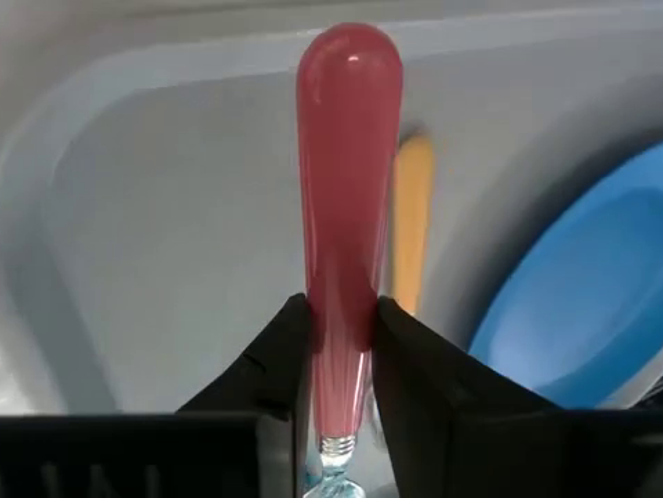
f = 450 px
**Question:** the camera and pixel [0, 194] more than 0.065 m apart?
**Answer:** Yes.

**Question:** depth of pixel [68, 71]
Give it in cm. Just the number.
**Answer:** 12.6

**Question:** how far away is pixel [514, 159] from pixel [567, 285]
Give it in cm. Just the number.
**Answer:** 10.3

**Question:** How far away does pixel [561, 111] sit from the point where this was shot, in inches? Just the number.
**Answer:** 9.2

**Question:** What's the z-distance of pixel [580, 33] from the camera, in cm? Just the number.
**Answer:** 21.3

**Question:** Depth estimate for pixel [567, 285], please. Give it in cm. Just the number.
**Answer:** 29.0

